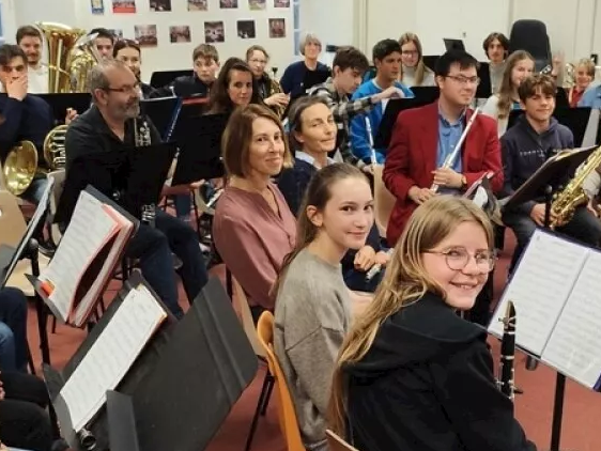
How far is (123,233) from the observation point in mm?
2751

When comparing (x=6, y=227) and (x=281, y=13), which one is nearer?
(x=6, y=227)

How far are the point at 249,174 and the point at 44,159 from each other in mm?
2798

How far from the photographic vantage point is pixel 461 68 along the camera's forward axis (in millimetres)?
4604

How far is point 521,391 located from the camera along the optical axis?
428 cm

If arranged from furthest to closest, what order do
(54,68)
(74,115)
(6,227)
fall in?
1. (54,68)
2. (74,115)
3. (6,227)

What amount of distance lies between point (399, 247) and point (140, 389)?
686mm

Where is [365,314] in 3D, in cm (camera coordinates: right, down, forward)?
(16, 22, 215)

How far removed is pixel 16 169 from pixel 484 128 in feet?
10.4

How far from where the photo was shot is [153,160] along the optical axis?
14.2ft

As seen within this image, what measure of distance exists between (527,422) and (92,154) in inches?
89.7

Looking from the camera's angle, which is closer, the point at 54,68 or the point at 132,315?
the point at 132,315

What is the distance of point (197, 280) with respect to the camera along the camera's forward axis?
5241 mm

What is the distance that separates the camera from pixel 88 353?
213 cm

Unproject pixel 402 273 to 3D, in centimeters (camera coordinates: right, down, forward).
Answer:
(25, 11, 213)

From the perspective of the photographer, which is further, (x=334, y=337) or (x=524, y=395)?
(x=524, y=395)

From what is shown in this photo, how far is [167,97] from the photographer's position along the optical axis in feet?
19.4

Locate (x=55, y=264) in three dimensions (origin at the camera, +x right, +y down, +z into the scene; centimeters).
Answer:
(-79, 13, 302)

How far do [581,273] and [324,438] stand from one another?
92 centimetres

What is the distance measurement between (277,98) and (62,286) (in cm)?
416

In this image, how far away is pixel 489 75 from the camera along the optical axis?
889 cm

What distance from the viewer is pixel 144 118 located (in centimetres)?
521

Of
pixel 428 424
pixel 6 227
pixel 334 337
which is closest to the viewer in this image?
pixel 428 424
